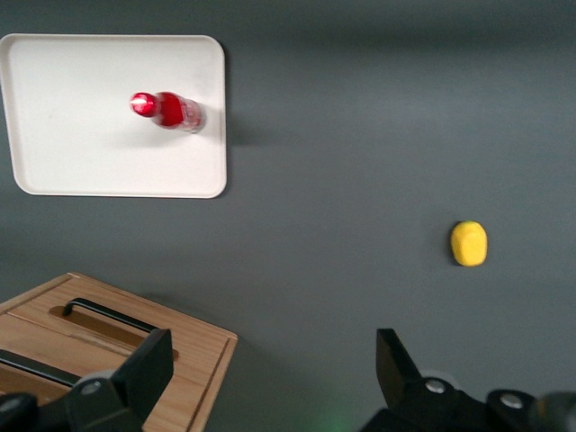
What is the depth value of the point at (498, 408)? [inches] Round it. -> 3
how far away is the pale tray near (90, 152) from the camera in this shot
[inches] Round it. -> 24
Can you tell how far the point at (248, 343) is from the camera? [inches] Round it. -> 26
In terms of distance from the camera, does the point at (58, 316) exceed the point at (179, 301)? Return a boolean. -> false
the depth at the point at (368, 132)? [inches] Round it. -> 23
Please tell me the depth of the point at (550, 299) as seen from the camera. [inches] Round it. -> 25
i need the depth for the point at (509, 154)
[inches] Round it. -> 23
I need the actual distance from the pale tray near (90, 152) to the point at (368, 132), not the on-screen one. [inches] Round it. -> 19
